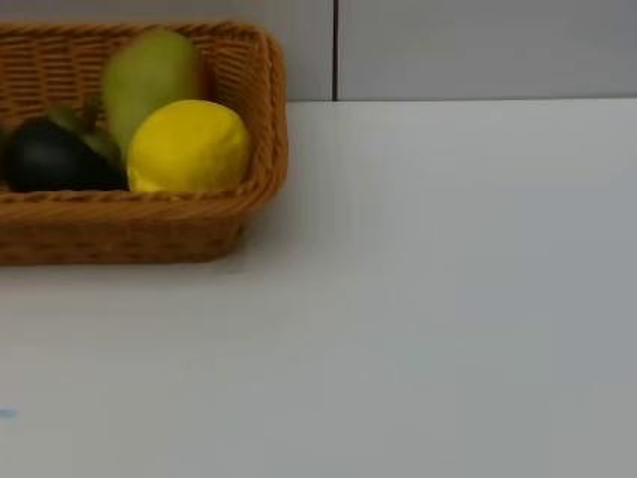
Printing this photo line by line beginning at the top, would the pear at [160, 70] start printing later than the lemon at [190, 145]? -> No
Which is safer from a crop that removes the top part of the photo, the pear at [160, 70] or the lemon at [190, 145]? -> The lemon
